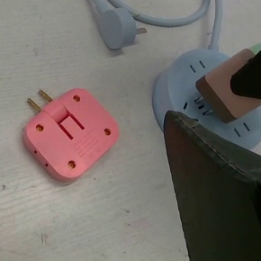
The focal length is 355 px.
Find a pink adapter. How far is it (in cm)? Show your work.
Location: (70, 145)
Endpoints: (39, 162), (101, 106)
Size in pixels = √((101 − 39)² + (162 − 106)²) = 84 px
Real size ≈ 6.6 cm
Distance = focal length × real size / size in pixels = 355 × 6.6 / 84 = 27.9 cm
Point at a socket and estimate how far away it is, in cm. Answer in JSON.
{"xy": [178, 95], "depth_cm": 29.8}
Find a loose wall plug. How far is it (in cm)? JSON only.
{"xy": [117, 28], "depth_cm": 31.8}
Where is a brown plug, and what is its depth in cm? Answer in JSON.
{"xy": [221, 95], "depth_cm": 26.3}
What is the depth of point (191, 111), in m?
0.29
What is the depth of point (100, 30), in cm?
34.2
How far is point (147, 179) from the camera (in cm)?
28.6
